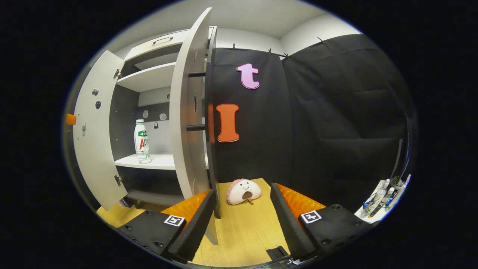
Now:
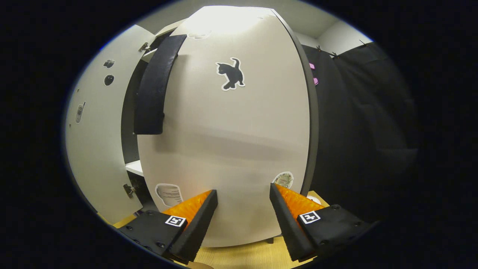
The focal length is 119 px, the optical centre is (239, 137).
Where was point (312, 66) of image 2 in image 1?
[255, 71]
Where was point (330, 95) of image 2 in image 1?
[271, 95]
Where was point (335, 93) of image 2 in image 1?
[276, 93]
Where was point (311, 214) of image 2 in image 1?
on the gripper
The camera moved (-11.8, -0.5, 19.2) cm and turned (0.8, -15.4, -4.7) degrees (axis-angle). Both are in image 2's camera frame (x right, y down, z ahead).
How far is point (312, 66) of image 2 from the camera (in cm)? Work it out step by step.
Same point in image 1: (255, 71)
Lens distortion: too large to triangulate
Depth ≈ 60.9 cm
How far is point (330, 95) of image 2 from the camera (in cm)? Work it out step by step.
Same point in image 1: (271, 95)
Lens distortion: too large to triangulate
Depth ≈ 60.4 cm
